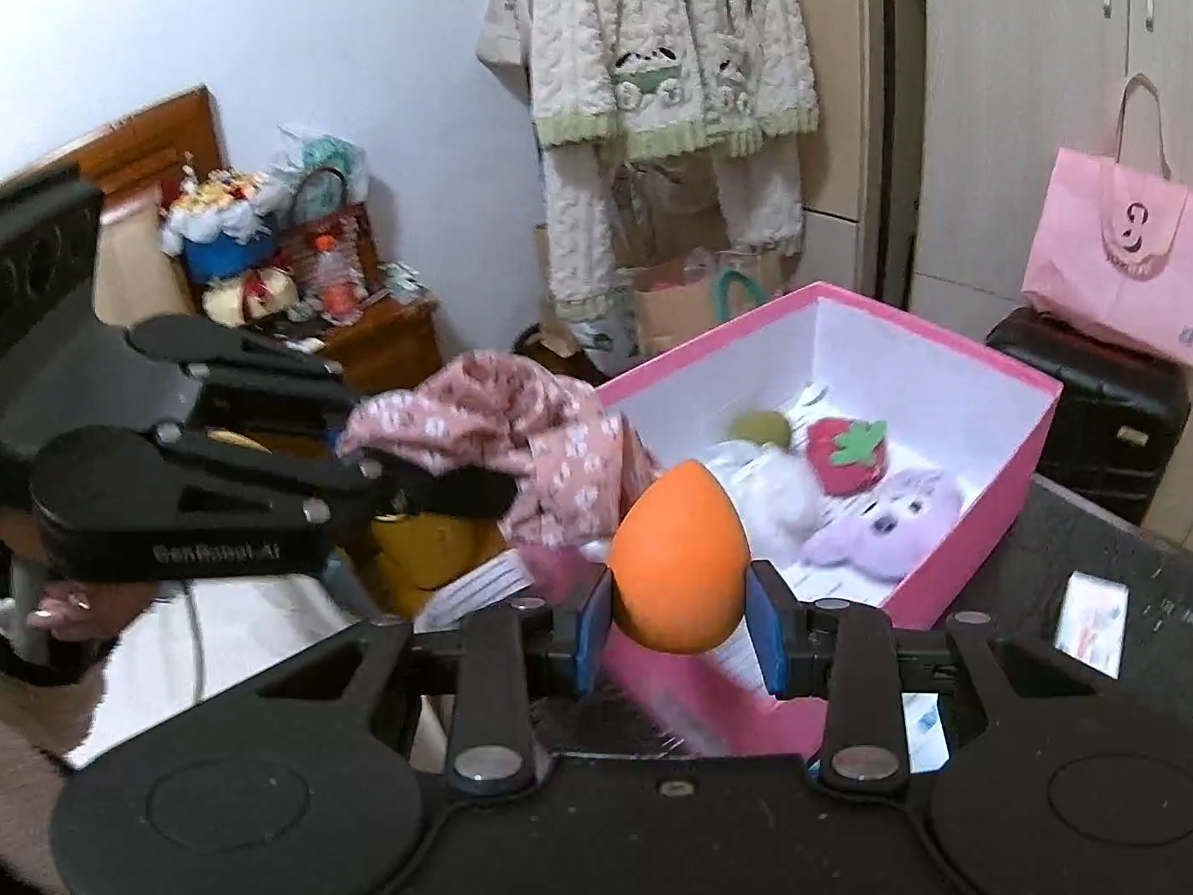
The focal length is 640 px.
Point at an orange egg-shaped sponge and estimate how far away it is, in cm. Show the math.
Location: (677, 558)
Endpoints: (610, 568), (748, 549)
Apparent size = √((748 − 610)² + (568 − 549)²) = 139 px
Actual size ≈ 3.2 cm
Distance from the camera = focal length × actual size / apparent size = 640 × 3.2 / 139 = 14.7 cm
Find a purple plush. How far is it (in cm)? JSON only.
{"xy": [891, 535], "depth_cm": 35.8}
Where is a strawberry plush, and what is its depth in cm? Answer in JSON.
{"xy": [848, 453], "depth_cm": 42.3}
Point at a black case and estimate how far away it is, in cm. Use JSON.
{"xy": [1124, 403], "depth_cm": 76.6}
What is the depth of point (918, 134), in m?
1.02
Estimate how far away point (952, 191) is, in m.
1.00
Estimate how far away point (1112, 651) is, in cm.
29.5
